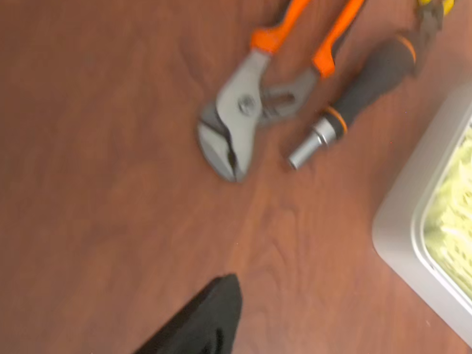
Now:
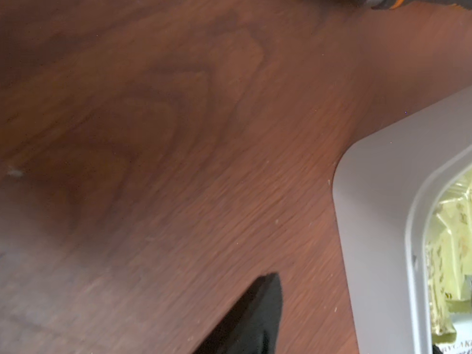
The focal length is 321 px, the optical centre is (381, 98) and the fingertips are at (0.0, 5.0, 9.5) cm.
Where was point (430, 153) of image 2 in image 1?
[415, 196]
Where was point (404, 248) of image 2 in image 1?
[421, 264]
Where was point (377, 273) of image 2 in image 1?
[427, 285]
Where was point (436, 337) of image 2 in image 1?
out of view
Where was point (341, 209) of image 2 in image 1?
[389, 260]
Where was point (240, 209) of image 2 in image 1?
[331, 301]
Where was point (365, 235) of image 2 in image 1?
[407, 268]
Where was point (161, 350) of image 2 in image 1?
out of view
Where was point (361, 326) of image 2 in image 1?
[450, 323]
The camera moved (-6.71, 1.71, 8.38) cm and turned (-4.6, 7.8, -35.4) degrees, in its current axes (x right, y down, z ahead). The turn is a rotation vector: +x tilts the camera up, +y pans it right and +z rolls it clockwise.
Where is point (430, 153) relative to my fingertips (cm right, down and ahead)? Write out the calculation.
Same point in image 1: (415, 196)
Lens distortion: small
Corrected for the turn = (415, 196) rotated by (4.6, -7.8, 35.4) degrees = (319, 159)
Parallax in x = 319 - 430 = -111 px
Pixels from centre = 319 - 381 = -62 px
Depth = (focal length × move right - pixels from centre × move ahead) / parallax = (321 × (-6.71) - (-62) × 8.38) / (-111) = (-2153.91 - (-519.56)) / (-111) = -1634.35 / (-111) = 14.7 cm
Right of the camera ≈ 2.2 cm
Down from the camera ≈ 2.3 cm
Offset = (right, down, depth) - fingertips = (2.2, 2.3, 14.7) - (0.0, 5.0, 9.5) = (2.2, -2.7, 5.2) cm
Would closing now pinch that exact spot? no
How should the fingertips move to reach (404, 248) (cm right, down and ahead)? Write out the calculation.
Same point in image 1: (421, 264)
Lens distortion: small, but non-square pixels can throw off triangulation
Depth by eye ≈ 12.3 cm
Right of the camera ≈ 0.9 cm
Down from the camera ≈ 5.4 cm
Offset = (right, down, depth) - fingertips = (0.9, 5.4, 12.3) - (0.0, 5.0, 9.5) = (0.9, 0.4, 2.8) cm
Would closing now pinch that exact spot? no
